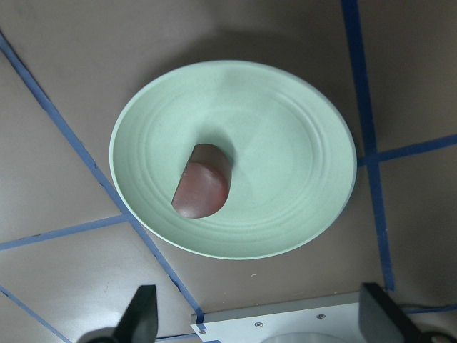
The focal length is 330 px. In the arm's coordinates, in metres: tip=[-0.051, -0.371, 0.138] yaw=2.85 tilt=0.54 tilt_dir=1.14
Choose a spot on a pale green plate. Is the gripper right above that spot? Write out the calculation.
Pale green plate: at (286, 138)
Spot straight below the gripper: (259, 142)
Error right in the picture ≈ 0.022 m
Error up in the picture ≈ 0.004 m
Picture right, in the arm's axes = (cos(yaw), sin(yaw)) = (cos(2.85), sin(2.85)) = (-0.958, 0.287)
Picture up, in the arm's axes = (-sin(yaw), cos(yaw)) = (-0.287, -0.958)
Move = error right * picture right + error up * picture up = 0.022 * (-0.958, 0.287) + 0.004 * (-0.287, -0.958) = (-0.022, 0.002) m
Goal = tip + move = (-0.051, -0.371) + (-0.022, 0.002) = (-0.073, -0.369) m
Distance to move = sqrt((-0.022)^2 + 0.002^2) = 0.022 m
Lined up (within 0.02 m)? 0.022 >= 0.02, so no
